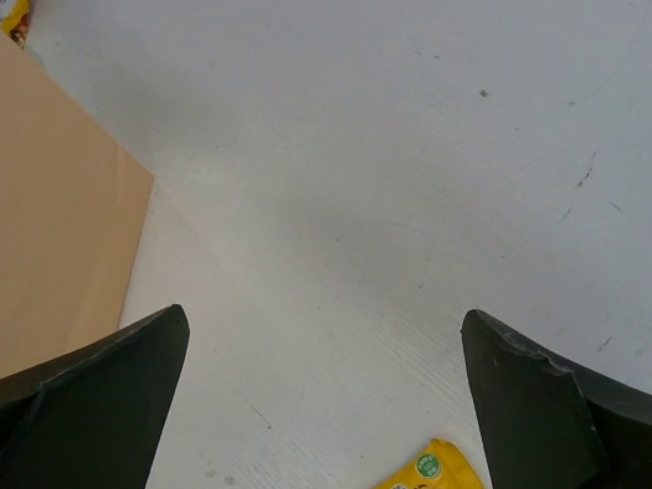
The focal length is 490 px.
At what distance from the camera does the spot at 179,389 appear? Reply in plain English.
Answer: About 38.3cm.
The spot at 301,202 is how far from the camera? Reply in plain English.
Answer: I'd say 41.7cm.
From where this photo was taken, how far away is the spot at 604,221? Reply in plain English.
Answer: Approximately 37.3cm.
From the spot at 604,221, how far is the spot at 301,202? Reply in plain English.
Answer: The distance is about 24.4cm.
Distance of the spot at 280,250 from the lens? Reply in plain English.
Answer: About 40.6cm.
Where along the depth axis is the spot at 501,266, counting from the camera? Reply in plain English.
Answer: Roughly 37.5cm.
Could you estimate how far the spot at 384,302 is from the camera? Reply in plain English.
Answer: Depth: 38.0cm.
